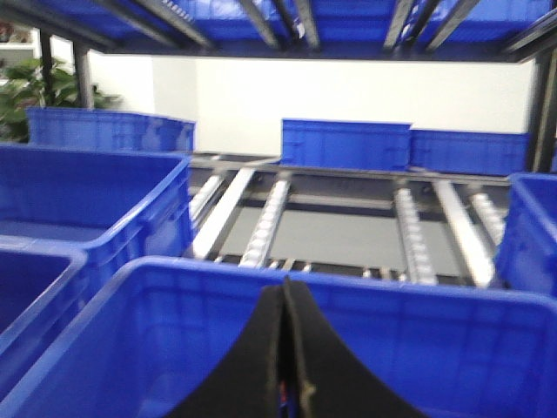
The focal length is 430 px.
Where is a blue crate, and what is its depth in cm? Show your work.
Pixel: (359, 145)
Endpoints: (283, 142), (409, 147)
Size in pixels = √((409 − 283)² + (147 − 142)²) = 126 px
Real size ≈ 42.9 cm
Depth = focal length × real size / size in pixels = 430 × 42.9 / 126 = 146.4 cm
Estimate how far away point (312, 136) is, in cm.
147.9
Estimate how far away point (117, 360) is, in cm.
42.5
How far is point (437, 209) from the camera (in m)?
1.069
